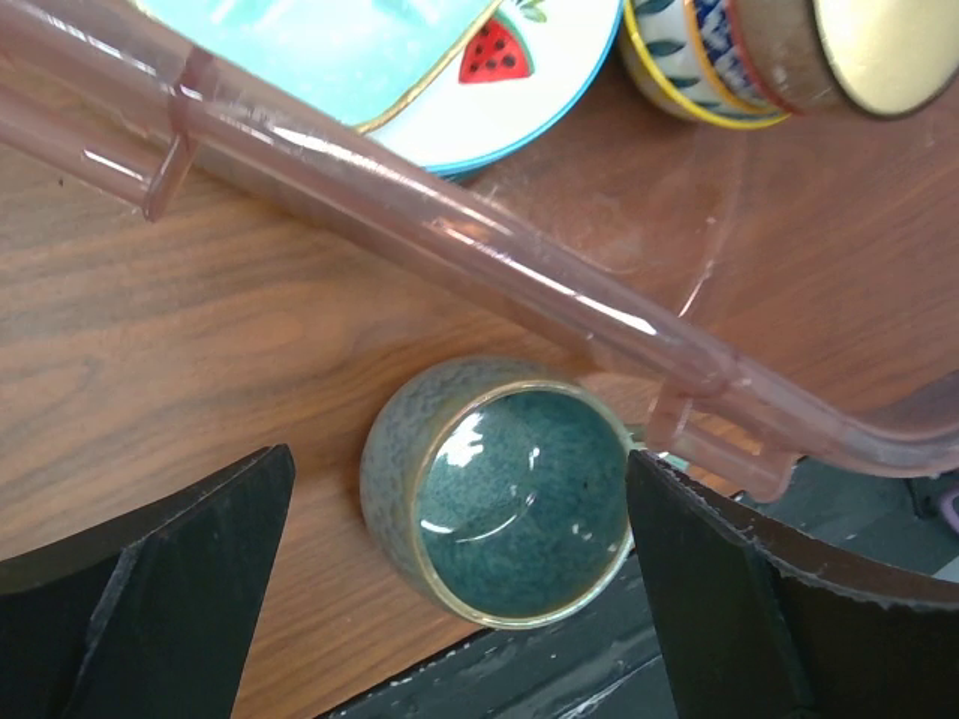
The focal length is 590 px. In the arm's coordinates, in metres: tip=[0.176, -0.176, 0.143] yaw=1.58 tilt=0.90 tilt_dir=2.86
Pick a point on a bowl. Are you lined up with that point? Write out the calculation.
Bowl: pixel (495, 465)
Where the gripper would land if lowered vertically: (401, 433)
Error right in the picture ≈ 0.058 m
Error up in the picture ≈ -0.023 m
Picture right, in the arm's axes = (cos(yaw), sin(yaw)) = (cos(1.58), sin(1.58)) = (-0.009, 1.000)
Picture up, in the arm's axes = (-sin(yaw), cos(yaw)) = (-1.000, -0.009)
Move = error right × picture right + error up × picture up = 0.058 × (-0.009, 1.000) + (-0.023) × (-1.000, -0.009) = (0.022, 0.058) m
New position = tip + move = (0.176, -0.176) + (0.022, 0.058) = (0.198, -0.118) m
Length of the move = √(0.022² + 0.058²) = 0.062 m
Lined up (within 0.02 m)? 0.062 ≥ 0.02, so no
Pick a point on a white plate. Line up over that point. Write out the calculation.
White plate: pixel (457, 128)
Where the gripper would land if lowered vertically: (401, 433)
Error right in the picture ≈ 0.026 m
Error up in the picture ≈ 0.122 m
Picture right, in the arm's axes = (cos(yaw), sin(yaw)) = (cos(1.58), sin(1.58)) = (-0.009, 1.000)
Picture up, in the arm's axes = (-sin(yaw), cos(yaw)) = (-1.000, -0.009)
Move = error right × picture right + error up × picture up = 0.026 × (-0.009, 1.000) + 0.122 × (-1.000, -0.009) = (-0.122, 0.025) m
New position = tip + move = (0.176, -0.176) + (-0.122, 0.025) = (0.054, -0.151) m
Length of the move = √((-0.122)² + 0.025²) = 0.125 m
Lined up to begin with (within 0.02 m)? 0.125 ≥ 0.02, so no
